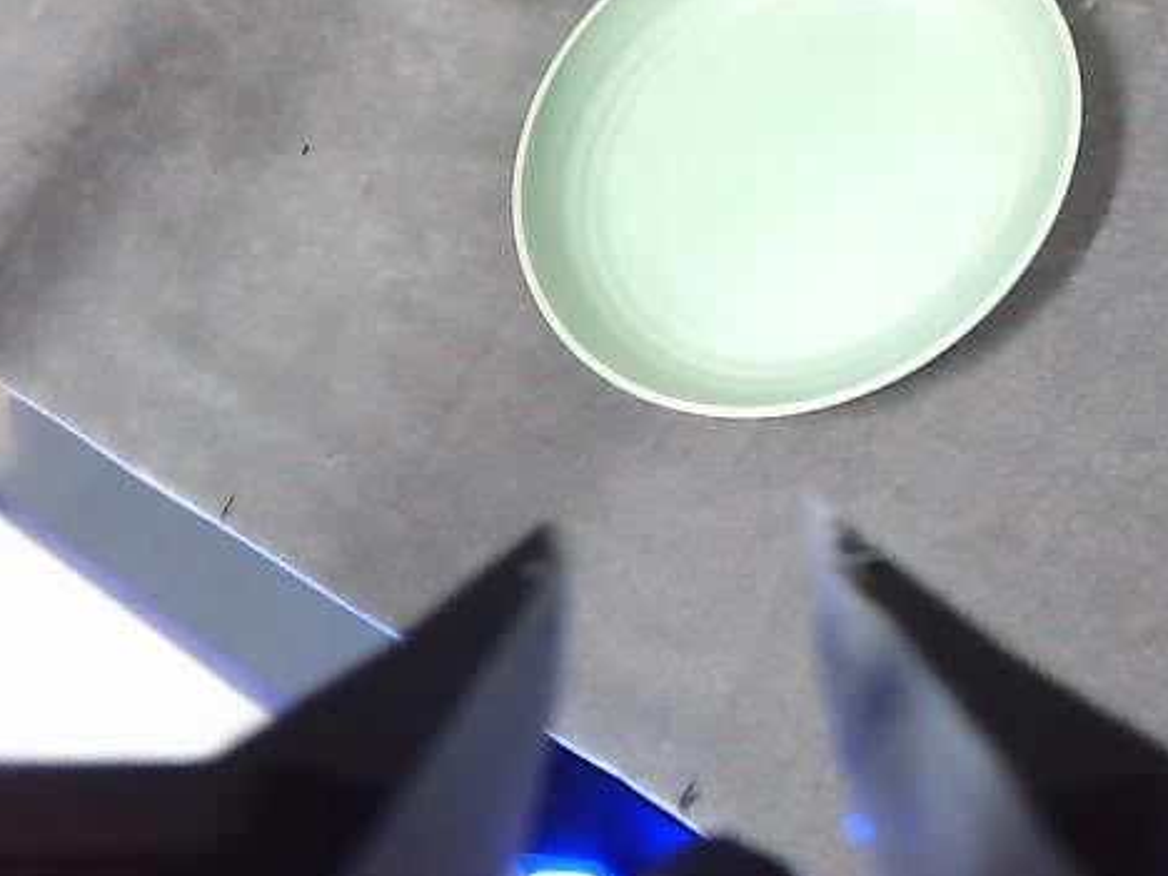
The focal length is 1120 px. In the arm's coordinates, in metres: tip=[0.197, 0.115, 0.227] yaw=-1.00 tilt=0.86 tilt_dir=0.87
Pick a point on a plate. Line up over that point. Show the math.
Plate: at (802, 148)
Where the gripper would land: (937, 735)
Offset right in the image ≈ -0.027 m
Offset up in the image ≈ 0.192 m
Image right, in the arm's axes = (cos(yaw), sin(yaw)) = (cos(-1.00), sin(-1.00)) = (0.540, -0.841)
Image up, in the arm's axes = (-sin(yaw), cos(yaw)) = (0.841, 0.540)
Move = offset right · image right + offset up · image up = -0.027 · (0.540, -0.841) + 0.192 · (0.841, 0.540) = (0.147, 0.126) m
New position = tip + move = (0.197, 0.115) + (0.147, 0.126) = (0.344, 0.241) m
Distance to move = √(0.147² + 0.126²) = 0.194 m
Lined up already (within 0.02 m)? 0.194 ≥ 0.02, so no
